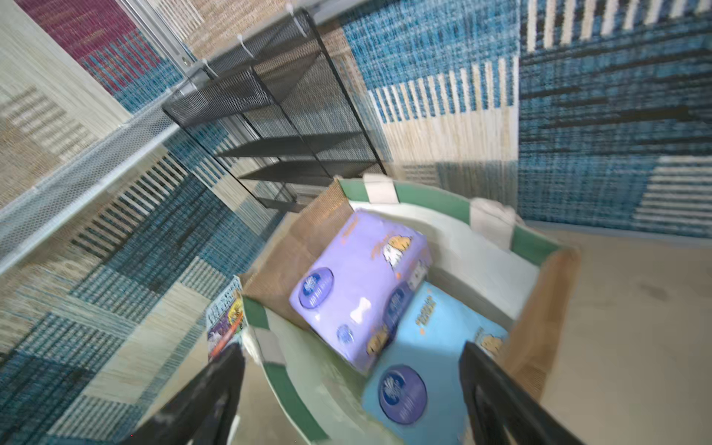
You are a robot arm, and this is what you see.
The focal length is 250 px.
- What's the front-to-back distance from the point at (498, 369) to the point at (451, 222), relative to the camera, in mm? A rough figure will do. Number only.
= 173
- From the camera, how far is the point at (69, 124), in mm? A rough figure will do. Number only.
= 461
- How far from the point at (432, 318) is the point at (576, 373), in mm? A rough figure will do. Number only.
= 190
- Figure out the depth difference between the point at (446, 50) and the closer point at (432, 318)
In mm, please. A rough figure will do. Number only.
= 56
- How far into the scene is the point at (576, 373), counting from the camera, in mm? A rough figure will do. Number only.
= 290
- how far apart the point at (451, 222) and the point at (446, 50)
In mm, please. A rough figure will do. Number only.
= 218
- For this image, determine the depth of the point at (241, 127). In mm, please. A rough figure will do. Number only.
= 653
